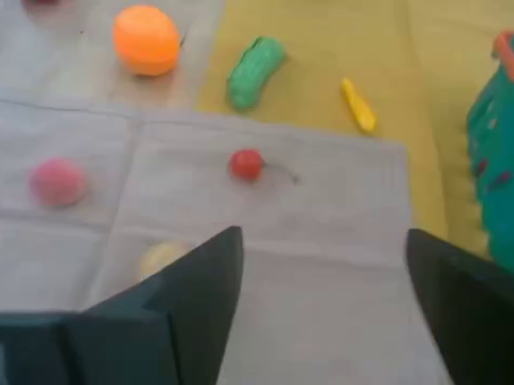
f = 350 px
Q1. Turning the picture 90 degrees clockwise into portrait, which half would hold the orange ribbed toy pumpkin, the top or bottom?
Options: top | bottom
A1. top

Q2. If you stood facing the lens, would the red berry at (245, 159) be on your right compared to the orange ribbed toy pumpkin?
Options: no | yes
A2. no

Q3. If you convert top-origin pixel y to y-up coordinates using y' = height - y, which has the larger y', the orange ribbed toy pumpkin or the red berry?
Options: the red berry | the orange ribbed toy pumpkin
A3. the orange ribbed toy pumpkin

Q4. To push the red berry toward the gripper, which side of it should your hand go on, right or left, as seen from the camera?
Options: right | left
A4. left

